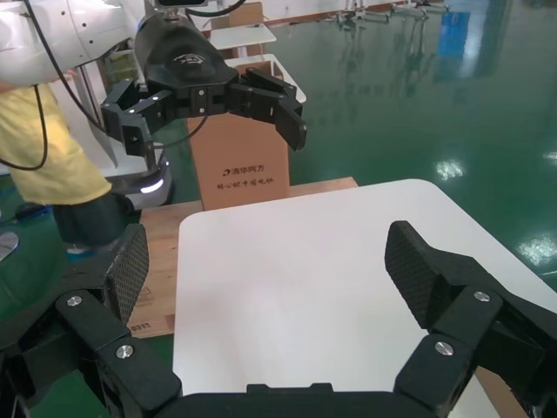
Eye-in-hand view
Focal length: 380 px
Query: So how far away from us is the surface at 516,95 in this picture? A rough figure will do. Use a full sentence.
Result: The distance between the lens and the surface at 516,95 is 3.1 m.
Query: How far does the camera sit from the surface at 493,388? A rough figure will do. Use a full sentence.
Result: The surface at 493,388 has a depth from the camera of 0.5 m.
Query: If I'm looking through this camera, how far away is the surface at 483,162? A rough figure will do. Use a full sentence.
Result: From the lens, the surface at 483,162 is about 2.4 m away.
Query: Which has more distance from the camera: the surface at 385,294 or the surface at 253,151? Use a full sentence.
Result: Between the surface at 253,151 and the surface at 385,294, the more distant from the lens is the surface at 253,151.
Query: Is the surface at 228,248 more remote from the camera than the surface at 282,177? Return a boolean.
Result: false
